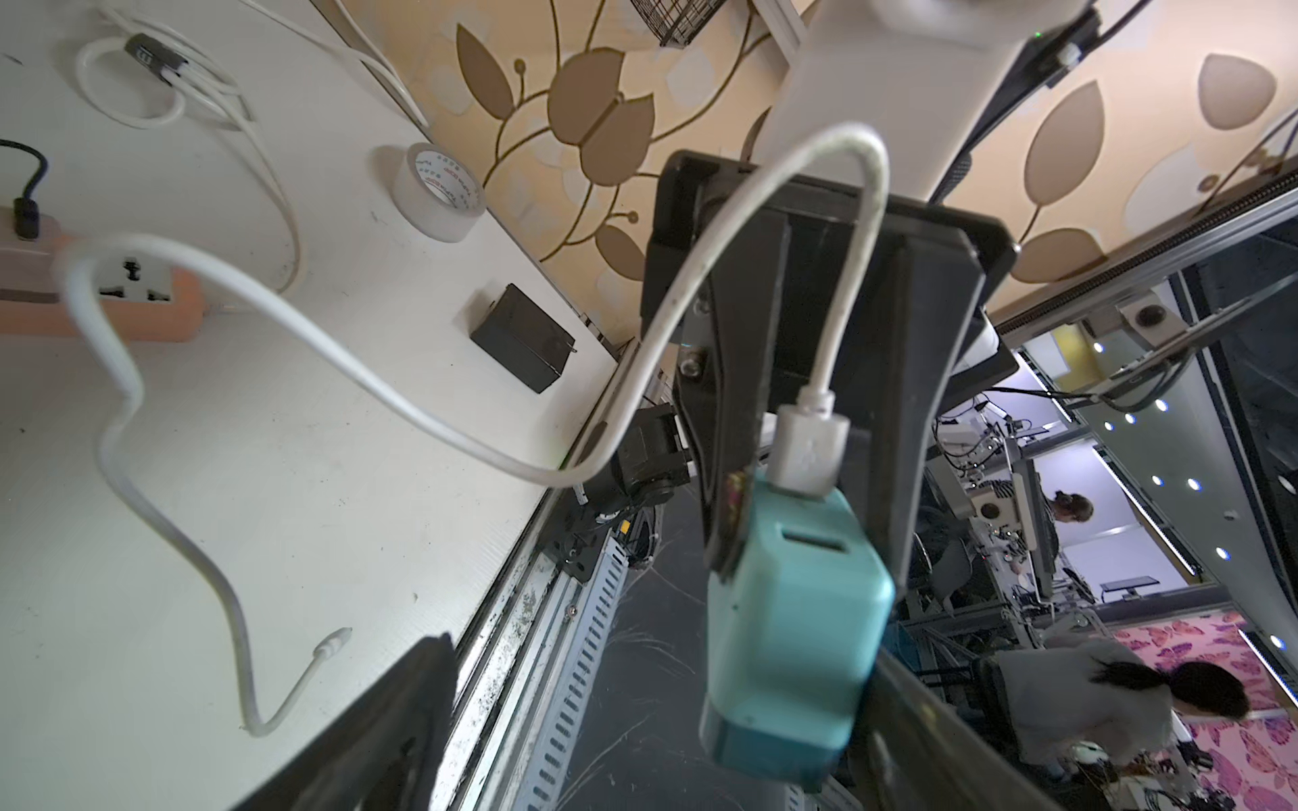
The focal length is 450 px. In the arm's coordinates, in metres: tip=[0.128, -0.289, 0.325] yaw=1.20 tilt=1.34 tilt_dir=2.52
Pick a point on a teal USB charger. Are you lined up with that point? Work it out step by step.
Teal USB charger: at (793, 632)
Spot straight below the gripper: (647, 659)
Error right in the image ≈ 0.003 m
Error up in the image ≈ -0.002 m
Image right, in the arm's axes = (cos(yaw), sin(yaw)) = (cos(1.20), sin(1.20)) = (0.362, 0.932)
Image up, in the arm's axes = (-sin(yaw), cos(yaw)) = (-0.932, 0.362)
Move = error right × image right + error up × image up = 0.003 × (0.362, 0.932) + (-0.002) × (-0.932, 0.362) = (0.003, 0.002) m
Target = tip + move = (0.128, -0.289) + (0.003, 0.002) = (0.131, -0.287) m
Distance to move = √(0.003² + 0.002²) = 0.004 m
Lined up (within 0.02 m)? 0.004 < 0.02, so yes
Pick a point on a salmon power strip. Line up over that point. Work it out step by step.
Salmon power strip: at (111, 299)
Spot straight below the gripper: (647, 659)
Error right in the image ≈ -0.186 m
Error up in the image ≈ 0.201 m
Image right, in the arm's axes = (cos(yaw), sin(yaw)) = (cos(1.20), sin(1.20)) = (0.362, 0.932)
Image up, in the arm's axes = (-sin(yaw), cos(yaw)) = (-0.932, 0.362)
Move = error right × image right + error up × image up = -0.186 × (0.362, 0.932) + 0.201 × (-0.932, 0.362) = (-0.255, -0.101) m
Target = tip + move = (0.128, -0.289) + (-0.255, -0.101) = (-0.127, -0.390) m
Distance to move = √((-0.255)² + (-0.101)²) = 0.274 m
Already lined up (within 0.02 m)? 0.274 ≥ 0.02, so no
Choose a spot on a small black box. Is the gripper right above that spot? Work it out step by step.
Small black box: at (522, 336)
Spot straight below the gripper: (647, 659)
Error right in the image ≈ 0.058 m (as if seen from straight overhead; perspective puts the point's pixel left of the landing spot)
Error up in the image ≈ 0.368 m
Image right, in the arm's axes = (cos(yaw), sin(yaw)) = (cos(1.20), sin(1.20)) = (0.362, 0.932)
Image up, in the arm's axes = (-sin(yaw), cos(yaw)) = (-0.932, 0.362)
Move = error right × image right + error up × image up = 0.058 × (0.362, 0.932) + 0.368 × (-0.932, 0.362) = (-0.322, 0.187) m
Target = tip + move = (0.128, -0.289) + (-0.322, 0.187) = (-0.194, -0.102) m
Distance to move = √((-0.322)² + 0.187²) = 0.372 m
Lined up (within 0.02 m)? 0.372 ≥ 0.02, so no
